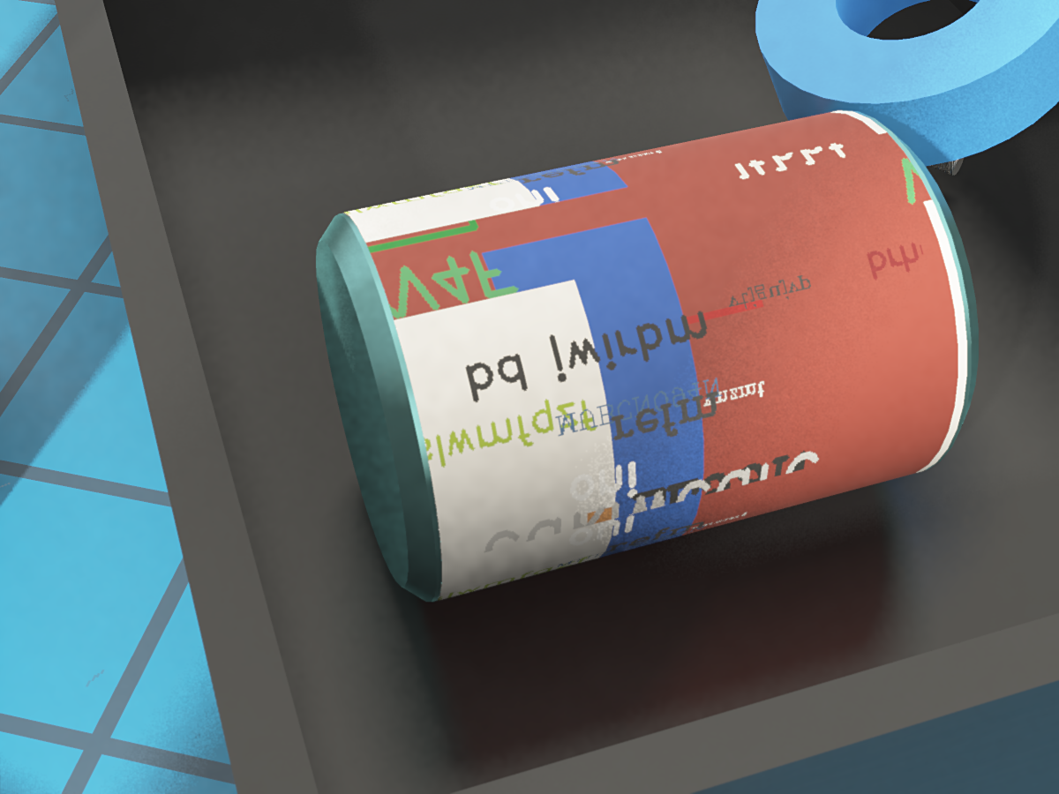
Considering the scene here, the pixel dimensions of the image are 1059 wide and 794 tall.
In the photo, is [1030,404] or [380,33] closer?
[1030,404]

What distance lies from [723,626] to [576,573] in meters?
0.03

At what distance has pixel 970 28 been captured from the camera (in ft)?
1.01

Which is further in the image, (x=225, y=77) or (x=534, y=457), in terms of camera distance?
(x=225, y=77)

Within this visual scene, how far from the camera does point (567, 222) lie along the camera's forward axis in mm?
271

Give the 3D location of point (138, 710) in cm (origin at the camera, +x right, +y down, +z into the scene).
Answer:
(-7.3, 5.9, 29.1)

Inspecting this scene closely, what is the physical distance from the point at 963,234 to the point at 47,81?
25.3cm

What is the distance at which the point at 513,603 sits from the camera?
305mm

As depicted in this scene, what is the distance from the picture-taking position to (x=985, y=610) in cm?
30.4

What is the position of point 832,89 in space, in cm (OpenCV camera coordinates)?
(6.1, -6.2, 31.2)

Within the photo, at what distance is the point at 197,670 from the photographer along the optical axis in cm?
29.7

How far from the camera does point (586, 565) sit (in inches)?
12.27

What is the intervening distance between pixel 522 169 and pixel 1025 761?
225mm

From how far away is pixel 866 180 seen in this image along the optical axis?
0.28m

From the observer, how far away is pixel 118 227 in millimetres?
273

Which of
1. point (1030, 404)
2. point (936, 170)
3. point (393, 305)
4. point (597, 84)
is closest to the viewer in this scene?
point (393, 305)

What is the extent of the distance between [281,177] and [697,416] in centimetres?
17.3

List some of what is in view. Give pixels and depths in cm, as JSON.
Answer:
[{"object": "can", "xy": [644, 346], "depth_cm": 26.4}]
